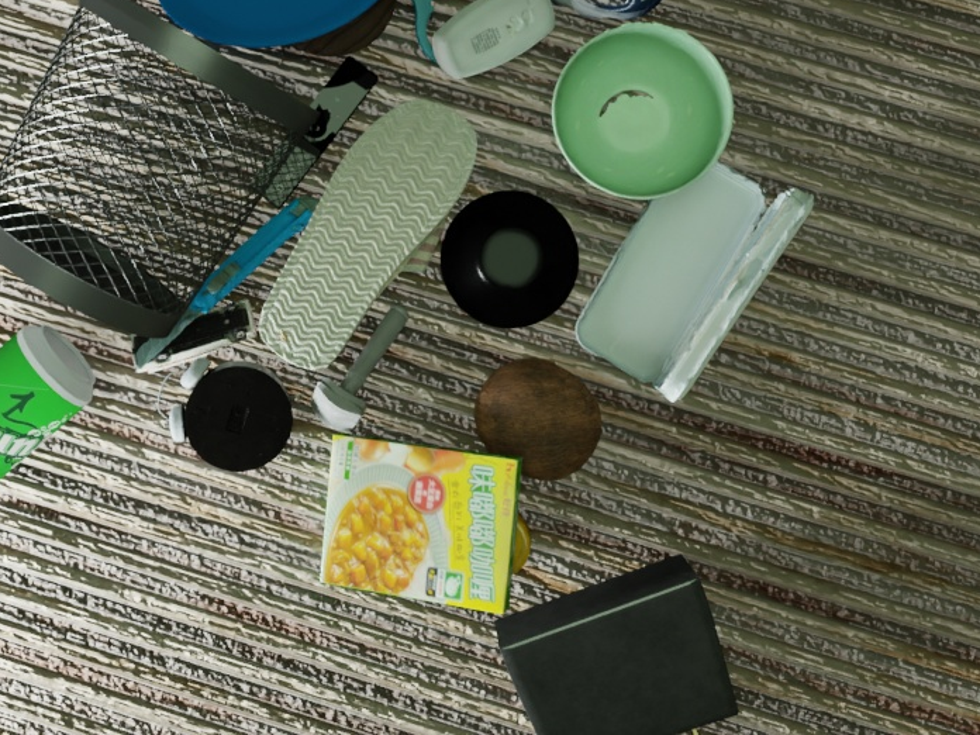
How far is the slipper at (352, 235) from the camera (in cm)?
114.1
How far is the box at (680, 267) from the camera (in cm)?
109.8
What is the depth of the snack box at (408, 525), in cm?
112.1
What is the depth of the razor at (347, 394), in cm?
113.4
